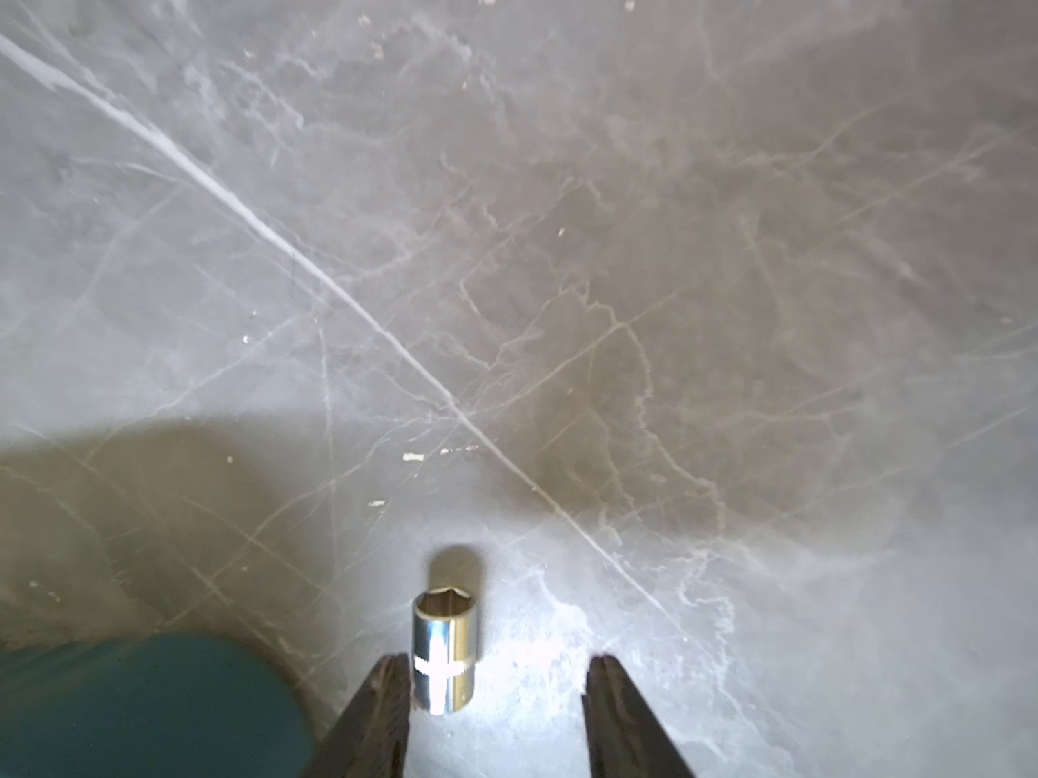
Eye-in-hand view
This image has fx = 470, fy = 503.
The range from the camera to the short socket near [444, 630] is 0.130 metres.
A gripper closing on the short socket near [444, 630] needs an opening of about 0.019 metres.
